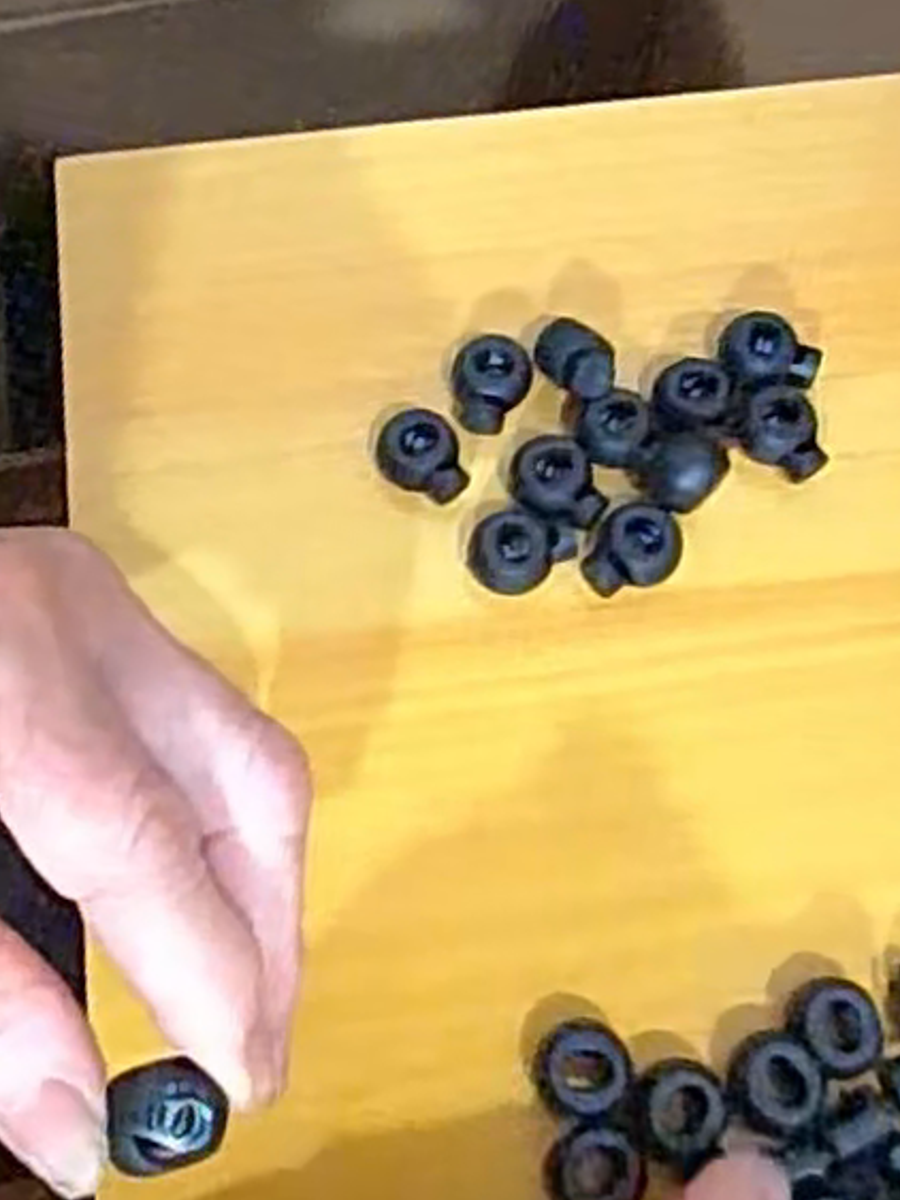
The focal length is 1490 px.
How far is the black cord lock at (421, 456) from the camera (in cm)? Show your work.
Edges: (428, 409), (428, 501)
True size ≈ 2.0 cm
Size in the image = 501 - 409 = 92 px
Distance from the camera = focal length * true size / size in the image = 1490 * 2.0 / 92 = 32.4 cm
